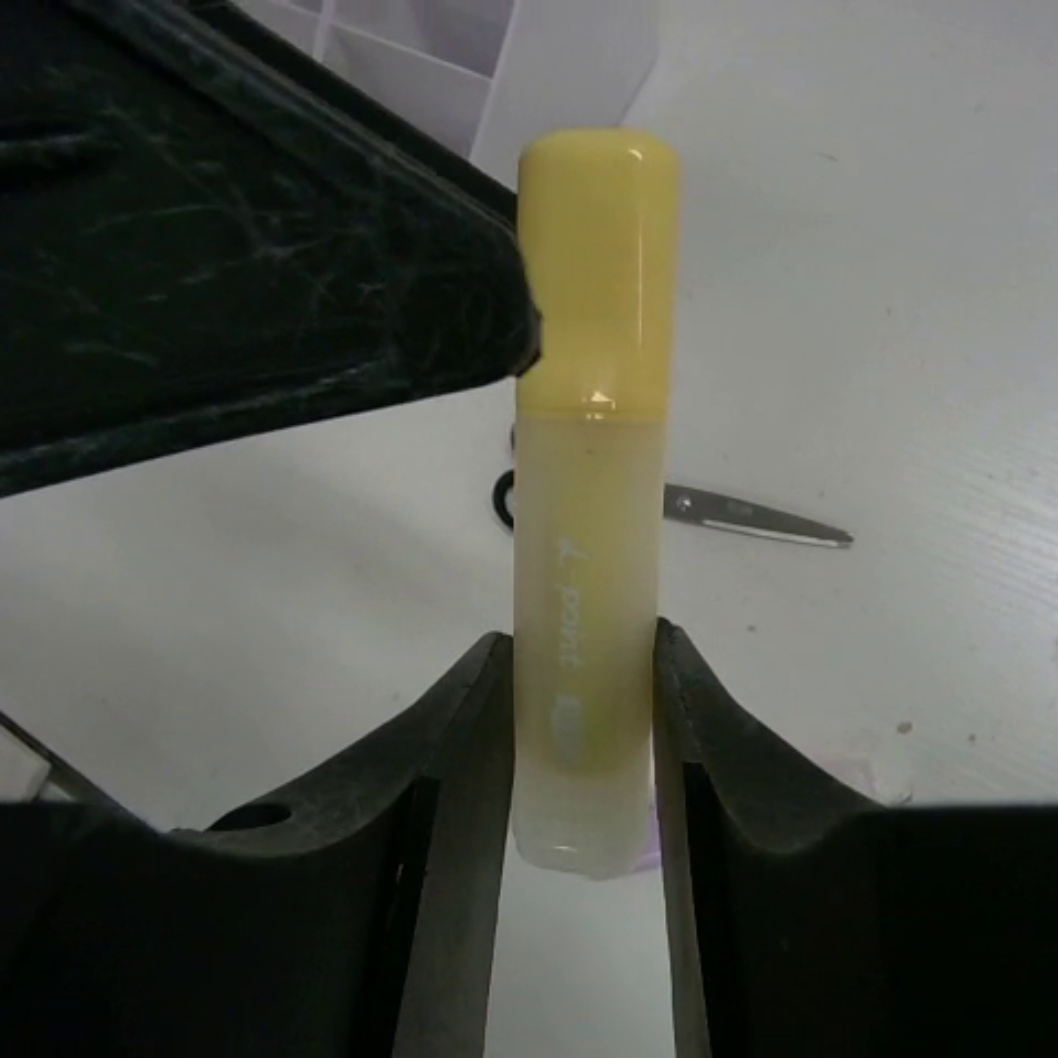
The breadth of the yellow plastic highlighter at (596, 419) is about 2 centimetres.
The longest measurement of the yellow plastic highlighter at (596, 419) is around 12 centimetres.
